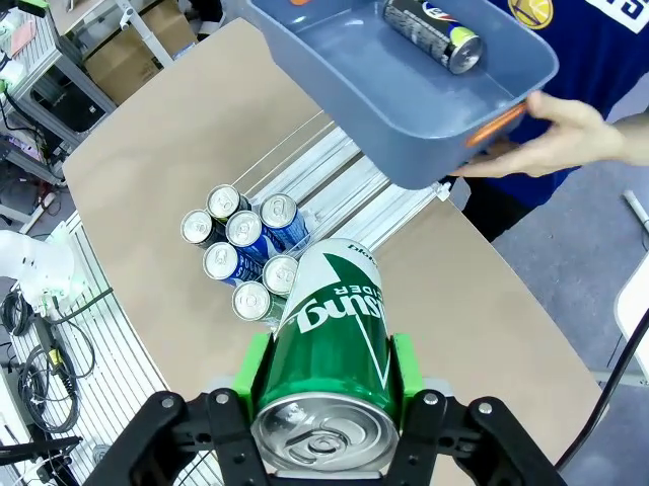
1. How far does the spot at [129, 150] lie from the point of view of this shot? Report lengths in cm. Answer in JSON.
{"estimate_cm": 71.9}
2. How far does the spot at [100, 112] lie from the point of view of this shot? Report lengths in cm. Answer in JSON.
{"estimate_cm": 161.2}
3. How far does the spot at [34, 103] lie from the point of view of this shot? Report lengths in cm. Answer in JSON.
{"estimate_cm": 123.7}
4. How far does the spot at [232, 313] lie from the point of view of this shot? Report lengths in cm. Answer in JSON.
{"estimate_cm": 61.2}
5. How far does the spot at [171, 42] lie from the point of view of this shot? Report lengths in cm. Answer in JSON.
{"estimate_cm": 159.1}
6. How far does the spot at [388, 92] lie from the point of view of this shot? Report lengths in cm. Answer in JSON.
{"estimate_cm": 36.9}
